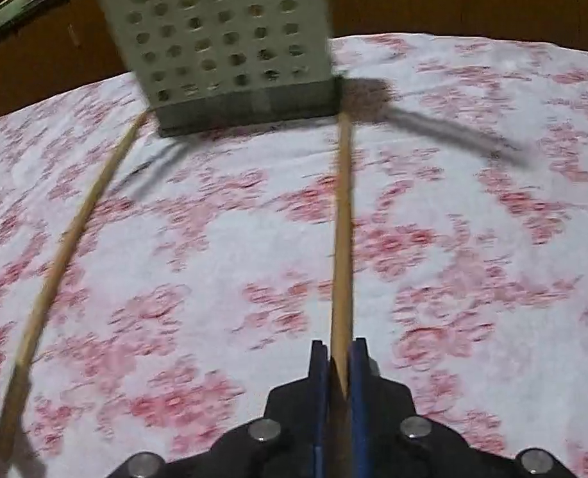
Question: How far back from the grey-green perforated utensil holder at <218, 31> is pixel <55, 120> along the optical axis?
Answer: 14.9 centimetres

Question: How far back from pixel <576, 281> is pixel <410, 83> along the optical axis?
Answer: 12.7 centimetres

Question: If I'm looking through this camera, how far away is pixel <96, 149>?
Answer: 27.6 centimetres

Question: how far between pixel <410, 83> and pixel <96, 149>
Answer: 24.0 centimetres

